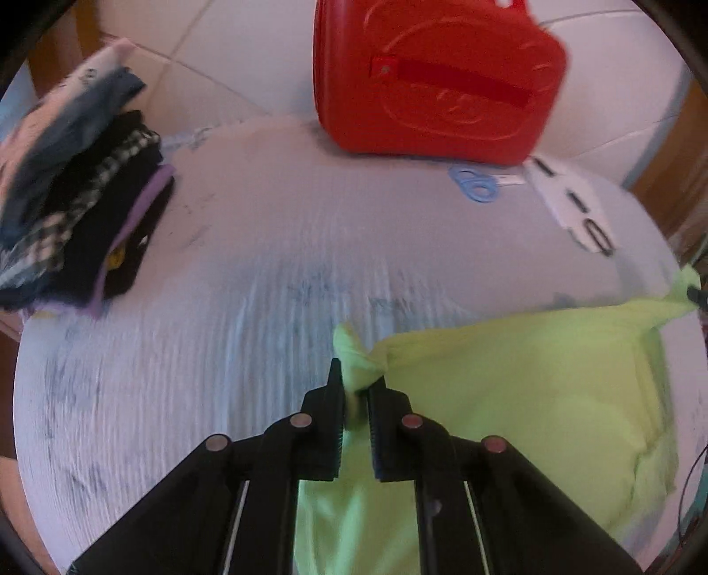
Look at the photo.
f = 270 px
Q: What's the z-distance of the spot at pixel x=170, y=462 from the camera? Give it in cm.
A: 14.6 centimeters
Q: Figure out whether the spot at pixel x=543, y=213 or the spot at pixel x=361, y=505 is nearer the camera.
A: the spot at pixel x=361, y=505
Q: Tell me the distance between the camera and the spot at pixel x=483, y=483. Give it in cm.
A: 5.6 centimeters
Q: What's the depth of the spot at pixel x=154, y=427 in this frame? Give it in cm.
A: 15.8 centimeters
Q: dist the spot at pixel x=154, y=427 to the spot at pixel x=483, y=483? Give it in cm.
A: 23.1 centimeters
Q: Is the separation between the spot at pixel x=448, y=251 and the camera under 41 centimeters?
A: yep
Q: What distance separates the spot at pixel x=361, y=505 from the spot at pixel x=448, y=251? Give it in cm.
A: 22.4 centimeters
